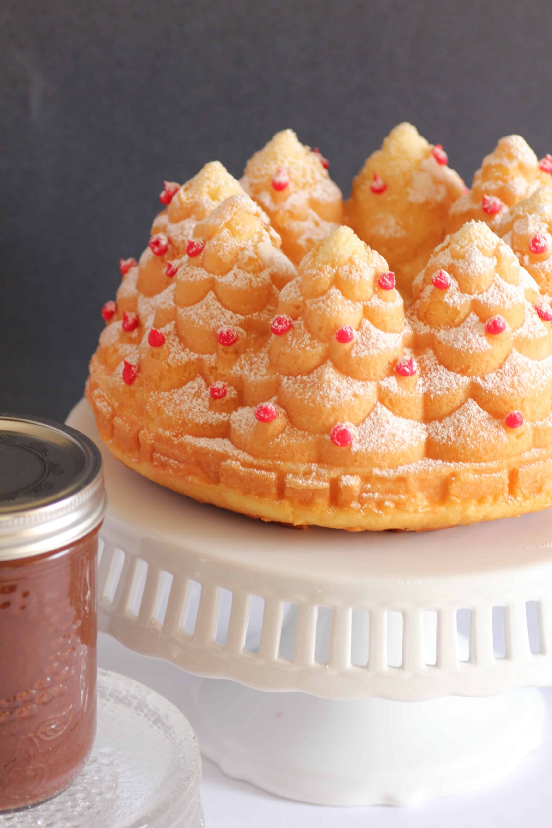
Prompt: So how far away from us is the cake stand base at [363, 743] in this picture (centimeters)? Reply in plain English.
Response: Seen from the camera, the cake stand base at [363, 743] lies at a depth of 64.3 centimeters.

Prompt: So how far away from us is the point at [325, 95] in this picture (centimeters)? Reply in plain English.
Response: The z-distance from the camera to the point at [325, 95] is 89.9 centimeters.

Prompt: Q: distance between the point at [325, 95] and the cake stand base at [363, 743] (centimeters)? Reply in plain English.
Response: The Euclidean distance from the point at [325, 95] to the cake stand base at [363, 743] measures 42.8 centimeters.

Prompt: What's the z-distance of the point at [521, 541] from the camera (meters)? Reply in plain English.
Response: The point at [521, 541] has a depth from the camera of 0.577 meters.

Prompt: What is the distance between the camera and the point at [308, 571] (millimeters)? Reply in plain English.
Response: Relative to the camera, the point at [308, 571] sits at a depth of 553 millimeters.

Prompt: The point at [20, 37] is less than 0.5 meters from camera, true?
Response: No.

